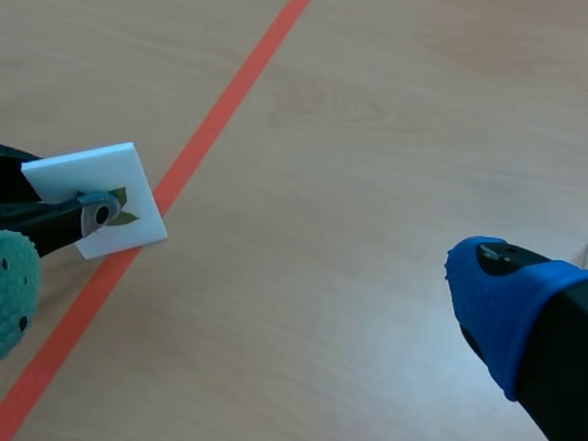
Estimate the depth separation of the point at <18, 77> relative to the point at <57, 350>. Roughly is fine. approximately 15 centimetres
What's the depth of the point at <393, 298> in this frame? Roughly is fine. approximately 34 centimetres
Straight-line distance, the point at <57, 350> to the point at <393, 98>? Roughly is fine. approximately 33 centimetres
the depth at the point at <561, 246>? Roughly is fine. approximately 35 centimetres
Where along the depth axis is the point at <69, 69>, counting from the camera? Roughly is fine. approximately 48 centimetres
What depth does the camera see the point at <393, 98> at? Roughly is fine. approximately 44 centimetres
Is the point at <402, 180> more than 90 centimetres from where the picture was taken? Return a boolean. false
